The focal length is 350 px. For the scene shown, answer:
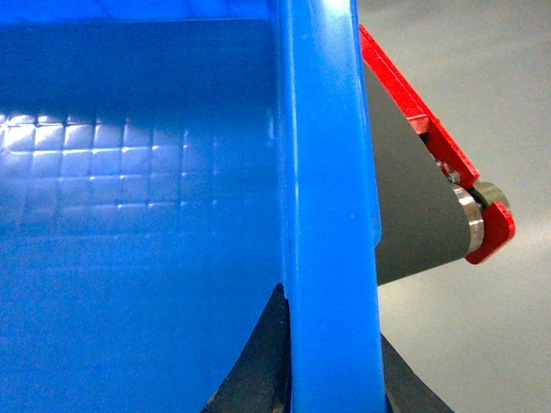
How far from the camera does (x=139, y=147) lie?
0.24m

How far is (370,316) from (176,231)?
0.588 ft

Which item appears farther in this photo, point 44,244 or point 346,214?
point 44,244

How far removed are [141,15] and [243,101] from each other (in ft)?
0.30

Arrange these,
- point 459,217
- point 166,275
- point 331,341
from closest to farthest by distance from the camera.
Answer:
point 331,341, point 166,275, point 459,217

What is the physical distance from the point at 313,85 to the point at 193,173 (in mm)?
174

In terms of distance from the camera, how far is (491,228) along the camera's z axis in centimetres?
39.0

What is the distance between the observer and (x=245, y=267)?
0.703 ft

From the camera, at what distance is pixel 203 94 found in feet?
0.81

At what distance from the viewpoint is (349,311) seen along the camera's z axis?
6.4 centimetres

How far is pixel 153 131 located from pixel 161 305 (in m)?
0.12

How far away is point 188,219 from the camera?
0.732 ft

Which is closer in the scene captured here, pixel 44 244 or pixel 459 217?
pixel 44 244

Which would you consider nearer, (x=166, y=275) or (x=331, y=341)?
(x=331, y=341)

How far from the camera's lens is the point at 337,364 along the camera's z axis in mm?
61

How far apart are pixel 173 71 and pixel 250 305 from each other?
0.17m

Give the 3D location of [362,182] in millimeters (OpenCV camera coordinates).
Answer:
(16, -6, 67)

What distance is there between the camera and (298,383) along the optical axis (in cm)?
6.2

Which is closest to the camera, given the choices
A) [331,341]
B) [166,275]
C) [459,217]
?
[331,341]

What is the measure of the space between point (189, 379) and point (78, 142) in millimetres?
178

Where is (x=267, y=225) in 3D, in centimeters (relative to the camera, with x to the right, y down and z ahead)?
(-0.9, 0.8, 22.1)

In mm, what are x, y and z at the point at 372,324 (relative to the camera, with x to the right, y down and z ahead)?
(17, 20, 63)

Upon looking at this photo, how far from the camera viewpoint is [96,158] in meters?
0.24
